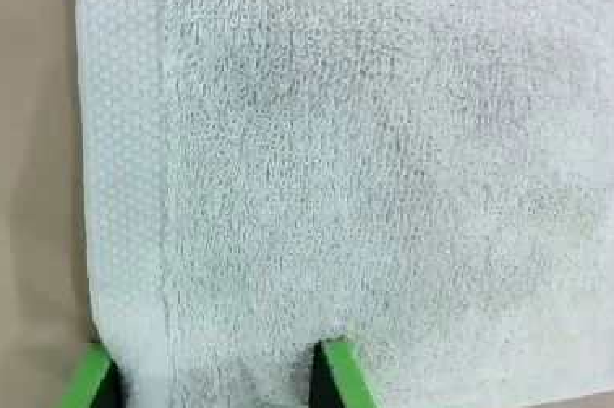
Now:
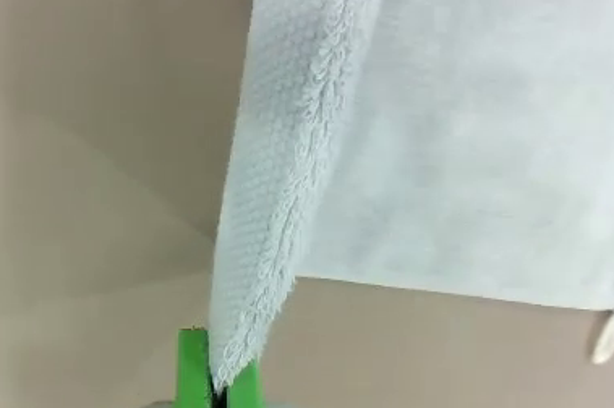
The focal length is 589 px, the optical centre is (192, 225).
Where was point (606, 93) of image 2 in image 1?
out of view
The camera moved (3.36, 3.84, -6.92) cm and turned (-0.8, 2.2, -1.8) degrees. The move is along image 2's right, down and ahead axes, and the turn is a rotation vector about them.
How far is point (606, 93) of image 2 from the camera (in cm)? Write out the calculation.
In image 1: out of view, so can't triangulate
Depth by eye ≈ 20.5 cm
